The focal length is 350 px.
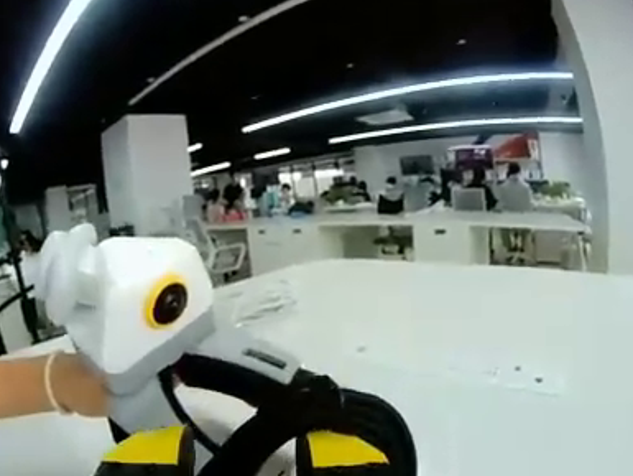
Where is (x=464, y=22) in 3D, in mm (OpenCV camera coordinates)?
(1664, -2268, 2906)

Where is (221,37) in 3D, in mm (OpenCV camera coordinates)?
(-835, -2046, 2982)

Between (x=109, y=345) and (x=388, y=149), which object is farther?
(x=388, y=149)

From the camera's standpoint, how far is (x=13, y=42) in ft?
5.916

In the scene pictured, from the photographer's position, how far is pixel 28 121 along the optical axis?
3420 millimetres

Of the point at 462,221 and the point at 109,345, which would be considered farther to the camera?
the point at 462,221

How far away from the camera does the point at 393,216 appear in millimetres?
2857

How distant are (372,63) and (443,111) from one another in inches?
55.98

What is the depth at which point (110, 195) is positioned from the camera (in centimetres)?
431.8

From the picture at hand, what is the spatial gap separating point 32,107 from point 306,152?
406.9cm

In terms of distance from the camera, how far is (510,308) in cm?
51.8

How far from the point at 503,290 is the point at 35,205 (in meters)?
5.863

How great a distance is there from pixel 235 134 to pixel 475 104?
3808 mm

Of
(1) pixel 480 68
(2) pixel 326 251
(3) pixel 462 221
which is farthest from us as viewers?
(1) pixel 480 68

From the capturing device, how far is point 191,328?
0.178 m

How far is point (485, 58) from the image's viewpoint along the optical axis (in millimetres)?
3577

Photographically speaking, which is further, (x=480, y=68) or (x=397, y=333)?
(x=480, y=68)

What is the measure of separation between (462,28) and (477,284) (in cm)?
358.7

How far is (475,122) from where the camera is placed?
466.4 centimetres

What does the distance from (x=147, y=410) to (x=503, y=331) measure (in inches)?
18.08

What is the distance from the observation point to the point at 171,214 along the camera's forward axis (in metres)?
4.272

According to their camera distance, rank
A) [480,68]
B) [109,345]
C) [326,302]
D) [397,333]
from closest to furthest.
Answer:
[109,345]
[397,333]
[326,302]
[480,68]

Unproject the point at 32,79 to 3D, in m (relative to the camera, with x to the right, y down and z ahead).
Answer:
(-2.648, -1.716, 2.314)
